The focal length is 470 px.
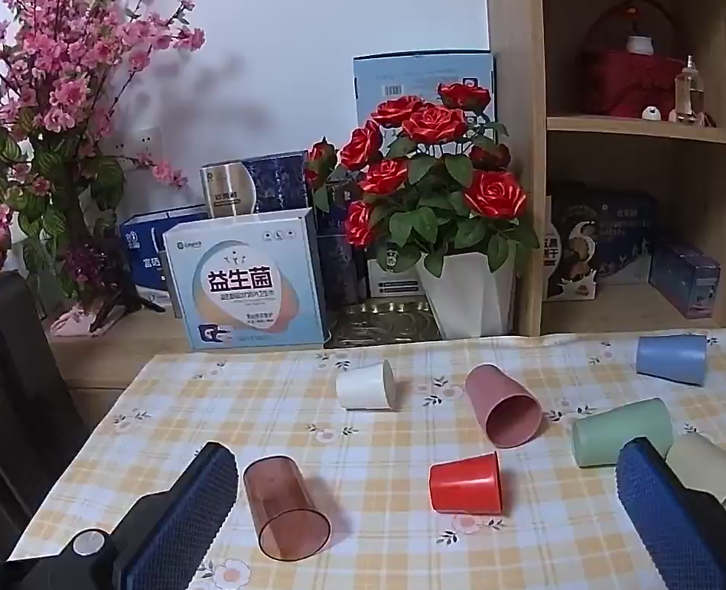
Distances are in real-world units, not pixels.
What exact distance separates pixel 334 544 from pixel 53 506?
388mm

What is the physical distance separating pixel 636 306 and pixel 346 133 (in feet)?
2.38

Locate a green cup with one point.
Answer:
(623, 431)

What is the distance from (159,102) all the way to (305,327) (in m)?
0.68

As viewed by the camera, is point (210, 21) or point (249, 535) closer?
point (249, 535)

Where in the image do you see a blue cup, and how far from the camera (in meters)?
[672,359], 0.563 meters

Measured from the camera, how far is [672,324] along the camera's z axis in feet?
2.55

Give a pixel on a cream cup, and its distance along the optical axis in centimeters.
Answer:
[714,471], 34.4 centimeters

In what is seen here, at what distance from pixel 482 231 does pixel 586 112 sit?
0.43 meters

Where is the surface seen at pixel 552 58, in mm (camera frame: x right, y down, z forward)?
(386, -507, 850)

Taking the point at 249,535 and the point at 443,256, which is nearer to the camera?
the point at 249,535

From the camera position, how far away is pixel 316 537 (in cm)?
41.3

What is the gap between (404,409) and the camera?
0.62 meters

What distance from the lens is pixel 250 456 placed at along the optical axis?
56.3 centimetres

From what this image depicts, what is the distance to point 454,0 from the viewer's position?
84.8cm

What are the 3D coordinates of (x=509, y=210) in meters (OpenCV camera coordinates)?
(0.186, -0.110, 0.578)

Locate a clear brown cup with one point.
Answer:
(286,510)

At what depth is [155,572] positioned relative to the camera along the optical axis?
0.07 m

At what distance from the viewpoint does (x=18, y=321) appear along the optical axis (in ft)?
2.37

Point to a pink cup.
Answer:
[504, 414]

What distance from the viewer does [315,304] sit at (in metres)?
0.85

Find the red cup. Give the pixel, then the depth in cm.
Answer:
(466, 483), 41.8 cm

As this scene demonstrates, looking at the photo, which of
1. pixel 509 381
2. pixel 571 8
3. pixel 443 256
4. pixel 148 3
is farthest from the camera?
pixel 148 3
